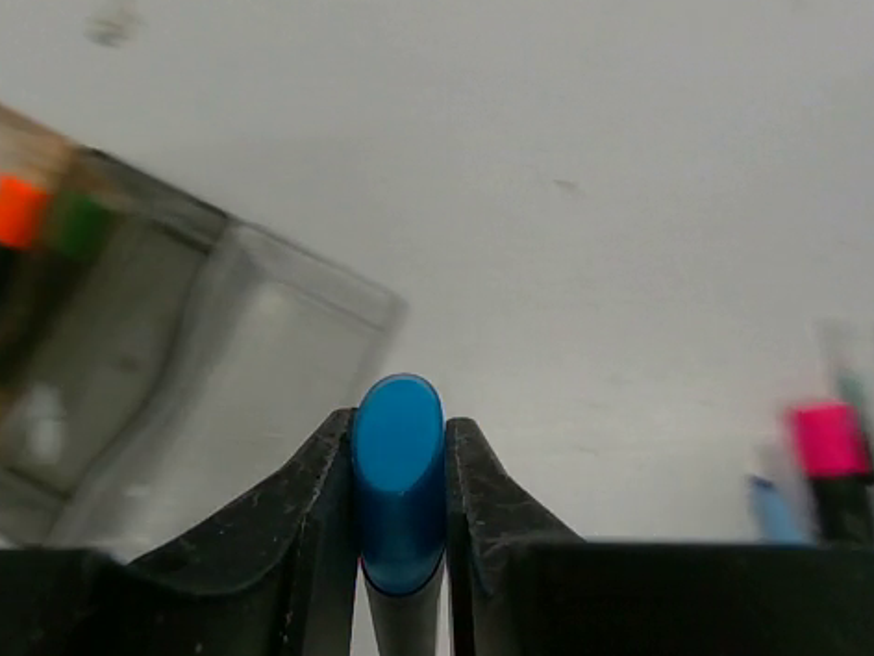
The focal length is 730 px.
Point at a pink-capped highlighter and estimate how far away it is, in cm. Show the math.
Location: (823, 427)
Endpoints: (809, 483), (869, 466)
Apparent size = √((869 − 809)² + (483 − 466)²) = 62 px
Actual size ≈ 2.9 cm
Depth = focal length × actual size / apparent size = 730 × 2.9 / 62 = 34.1 cm
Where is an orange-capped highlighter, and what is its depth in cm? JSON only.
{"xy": [4, 223], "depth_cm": 34.8}
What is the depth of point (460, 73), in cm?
39.6
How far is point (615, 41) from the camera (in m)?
0.402
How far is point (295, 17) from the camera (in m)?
0.399
